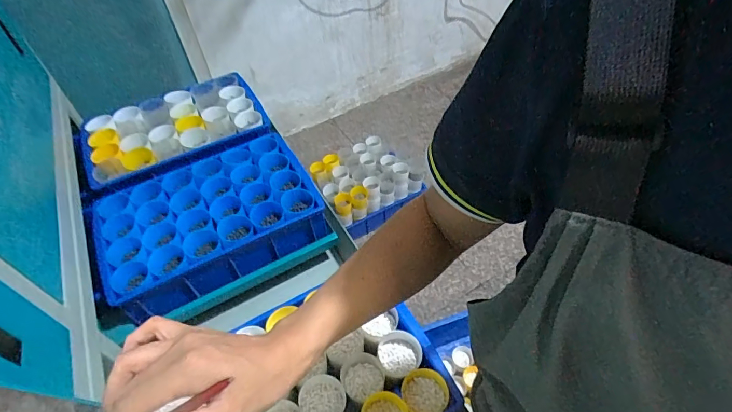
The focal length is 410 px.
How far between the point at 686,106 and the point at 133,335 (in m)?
0.371

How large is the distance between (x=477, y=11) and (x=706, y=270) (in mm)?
2137

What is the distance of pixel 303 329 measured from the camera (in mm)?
334

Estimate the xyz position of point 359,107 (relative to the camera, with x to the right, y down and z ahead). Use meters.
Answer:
(-0.031, -0.489, 2.036)

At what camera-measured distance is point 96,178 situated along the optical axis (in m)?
0.855

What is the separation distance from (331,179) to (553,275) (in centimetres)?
131.2

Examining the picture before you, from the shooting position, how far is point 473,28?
2106 mm

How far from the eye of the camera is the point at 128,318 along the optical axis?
735 mm

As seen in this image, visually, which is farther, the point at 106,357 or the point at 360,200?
the point at 360,200

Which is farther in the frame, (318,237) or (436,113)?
(436,113)

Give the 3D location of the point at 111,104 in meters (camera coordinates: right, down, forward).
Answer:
(-0.824, -0.328, 1.344)

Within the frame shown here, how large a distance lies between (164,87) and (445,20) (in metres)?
1.294

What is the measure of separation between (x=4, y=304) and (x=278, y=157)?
52.3 centimetres

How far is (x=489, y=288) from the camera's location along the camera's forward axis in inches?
55.92

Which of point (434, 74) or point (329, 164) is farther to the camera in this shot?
point (434, 74)

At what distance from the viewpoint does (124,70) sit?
4.321ft

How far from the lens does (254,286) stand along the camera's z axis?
822 mm

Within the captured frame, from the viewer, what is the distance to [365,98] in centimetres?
202.5

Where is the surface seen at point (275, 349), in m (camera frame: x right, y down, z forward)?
(-0.070, 0.110, 0.317)

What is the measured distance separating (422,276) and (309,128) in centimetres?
166.6

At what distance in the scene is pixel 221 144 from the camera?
941 millimetres

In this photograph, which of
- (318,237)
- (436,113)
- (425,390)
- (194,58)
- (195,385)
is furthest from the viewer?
(436,113)

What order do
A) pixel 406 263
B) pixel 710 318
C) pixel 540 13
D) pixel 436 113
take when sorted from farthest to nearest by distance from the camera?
pixel 436 113 > pixel 406 263 > pixel 540 13 > pixel 710 318
